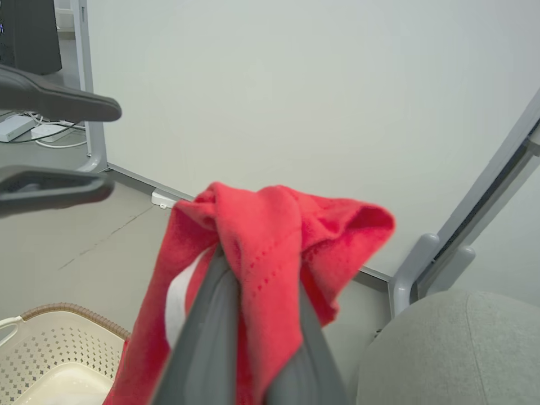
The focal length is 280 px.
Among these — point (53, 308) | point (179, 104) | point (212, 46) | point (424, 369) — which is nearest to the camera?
point (424, 369)

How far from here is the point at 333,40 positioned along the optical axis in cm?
51.9

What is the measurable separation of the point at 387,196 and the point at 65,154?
3.669ft

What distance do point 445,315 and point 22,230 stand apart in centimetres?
92.9

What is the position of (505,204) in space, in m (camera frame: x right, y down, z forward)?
(0.479, 0.004, 0.568)

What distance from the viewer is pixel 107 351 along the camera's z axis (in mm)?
408

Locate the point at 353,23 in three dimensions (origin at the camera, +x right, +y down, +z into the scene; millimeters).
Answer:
(151, -325, 496)

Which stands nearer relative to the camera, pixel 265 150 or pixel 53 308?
pixel 53 308

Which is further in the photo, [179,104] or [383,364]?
[179,104]

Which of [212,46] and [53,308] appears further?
[212,46]

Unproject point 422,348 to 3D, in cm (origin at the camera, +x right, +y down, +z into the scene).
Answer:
(18.4, 17.7, 33.8)

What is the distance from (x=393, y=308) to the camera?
0.679m

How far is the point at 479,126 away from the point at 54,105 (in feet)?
2.091

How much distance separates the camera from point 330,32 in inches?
20.23

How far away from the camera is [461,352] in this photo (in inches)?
11.77

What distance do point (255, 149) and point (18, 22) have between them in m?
1.560

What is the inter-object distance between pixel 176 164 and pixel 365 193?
51.8cm

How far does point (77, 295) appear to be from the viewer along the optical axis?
0.572 m

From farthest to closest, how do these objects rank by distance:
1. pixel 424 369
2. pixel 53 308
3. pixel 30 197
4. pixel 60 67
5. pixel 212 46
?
1. pixel 60 67
2. pixel 212 46
3. pixel 53 308
4. pixel 424 369
5. pixel 30 197

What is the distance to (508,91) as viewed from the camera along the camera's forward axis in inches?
18.74

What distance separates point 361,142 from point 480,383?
0.450 metres

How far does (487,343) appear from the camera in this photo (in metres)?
0.298

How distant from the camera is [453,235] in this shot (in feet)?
2.126
